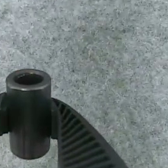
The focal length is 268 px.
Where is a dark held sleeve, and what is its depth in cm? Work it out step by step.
Location: (28, 125)
Edges: (23, 69), (23, 158)
Apparent size = 158 - 69 = 89 px
Real size ≈ 4.2 cm
Depth = focal length · real size / apparent size = 268 · 4.2 / 89 = 12.6 cm
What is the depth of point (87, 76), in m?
0.233
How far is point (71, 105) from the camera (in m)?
0.229
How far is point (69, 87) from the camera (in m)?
0.232
